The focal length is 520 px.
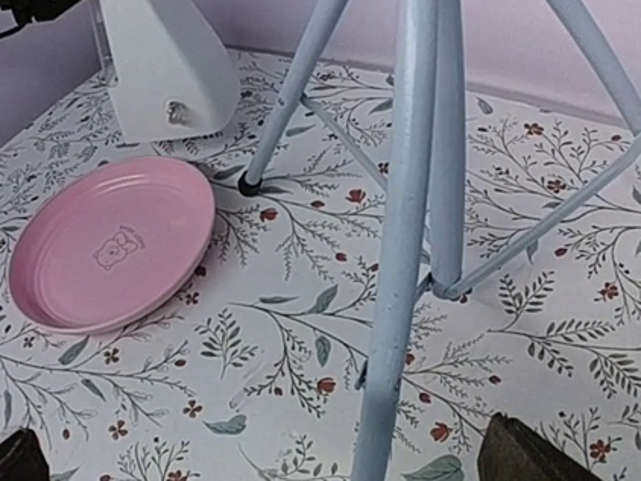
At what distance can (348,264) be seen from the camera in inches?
15.01

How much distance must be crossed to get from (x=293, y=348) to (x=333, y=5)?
8.56 inches

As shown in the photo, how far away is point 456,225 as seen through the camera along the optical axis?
10.43 inches

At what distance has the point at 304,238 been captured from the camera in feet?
1.33

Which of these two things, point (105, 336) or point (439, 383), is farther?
point (105, 336)

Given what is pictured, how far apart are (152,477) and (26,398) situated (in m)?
0.13

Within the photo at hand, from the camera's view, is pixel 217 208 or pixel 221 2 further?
pixel 221 2

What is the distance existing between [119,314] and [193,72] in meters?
0.21

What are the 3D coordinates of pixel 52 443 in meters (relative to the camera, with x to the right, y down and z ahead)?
(-0.183, 0.148, 0.311)

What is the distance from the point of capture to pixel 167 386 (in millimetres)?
334

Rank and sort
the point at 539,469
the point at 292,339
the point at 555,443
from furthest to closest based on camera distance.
1. the point at 292,339
2. the point at 555,443
3. the point at 539,469

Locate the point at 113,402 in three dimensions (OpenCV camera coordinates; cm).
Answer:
(-14.1, 11.6, 33.0)

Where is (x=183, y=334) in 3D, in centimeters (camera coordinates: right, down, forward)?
(-9.8, 6.9, 36.3)

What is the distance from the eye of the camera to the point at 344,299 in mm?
361

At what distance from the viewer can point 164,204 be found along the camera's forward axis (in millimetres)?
450

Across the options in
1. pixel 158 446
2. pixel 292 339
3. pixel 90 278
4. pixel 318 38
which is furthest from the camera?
pixel 90 278

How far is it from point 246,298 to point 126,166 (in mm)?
201

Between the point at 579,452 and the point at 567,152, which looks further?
the point at 567,152

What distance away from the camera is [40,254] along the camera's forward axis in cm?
42.7

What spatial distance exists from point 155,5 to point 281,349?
283mm

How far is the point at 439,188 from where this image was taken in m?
0.24

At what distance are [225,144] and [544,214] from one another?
310mm

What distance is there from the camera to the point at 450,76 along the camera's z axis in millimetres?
200
